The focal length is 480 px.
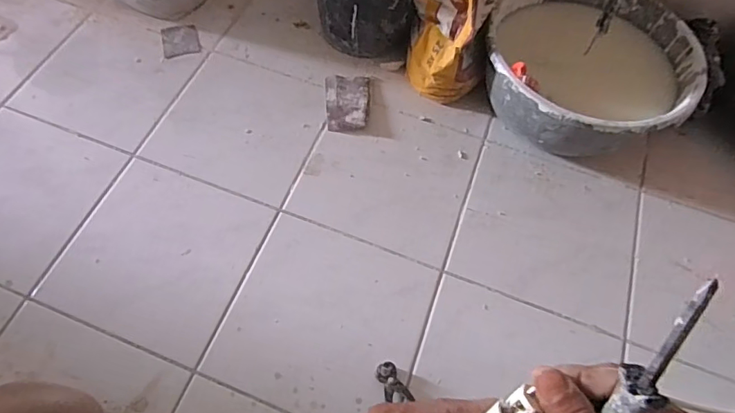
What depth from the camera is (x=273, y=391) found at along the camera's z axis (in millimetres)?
693

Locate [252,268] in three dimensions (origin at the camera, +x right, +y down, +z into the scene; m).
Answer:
(-0.193, 0.103, 0.786)

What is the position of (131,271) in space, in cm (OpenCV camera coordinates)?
(-39.1, 10.8, 76.2)

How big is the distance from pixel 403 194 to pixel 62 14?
0.884m

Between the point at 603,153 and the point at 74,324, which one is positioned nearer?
the point at 74,324

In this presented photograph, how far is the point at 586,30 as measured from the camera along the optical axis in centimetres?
92.3

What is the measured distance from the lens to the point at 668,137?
100.1 cm

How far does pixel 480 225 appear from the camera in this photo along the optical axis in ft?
2.845

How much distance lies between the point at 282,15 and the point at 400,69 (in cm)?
31.1

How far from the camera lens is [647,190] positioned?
0.963 m

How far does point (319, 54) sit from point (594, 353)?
77.6cm

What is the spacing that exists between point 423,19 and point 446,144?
0.242 m

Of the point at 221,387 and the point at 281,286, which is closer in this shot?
the point at 221,387

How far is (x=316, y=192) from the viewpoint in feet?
2.865

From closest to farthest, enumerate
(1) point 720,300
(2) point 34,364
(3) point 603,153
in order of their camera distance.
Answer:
1. (2) point 34,364
2. (1) point 720,300
3. (3) point 603,153

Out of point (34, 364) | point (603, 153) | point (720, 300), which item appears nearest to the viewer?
point (34, 364)

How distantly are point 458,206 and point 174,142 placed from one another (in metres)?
0.549

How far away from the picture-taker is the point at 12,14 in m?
1.035

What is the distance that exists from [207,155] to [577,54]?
0.702m

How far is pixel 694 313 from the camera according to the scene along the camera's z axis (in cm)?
22.1

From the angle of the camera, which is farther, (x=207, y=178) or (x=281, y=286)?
(x=207, y=178)

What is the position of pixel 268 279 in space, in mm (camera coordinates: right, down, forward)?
(-166, 121, 780)

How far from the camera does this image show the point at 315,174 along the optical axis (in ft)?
2.928
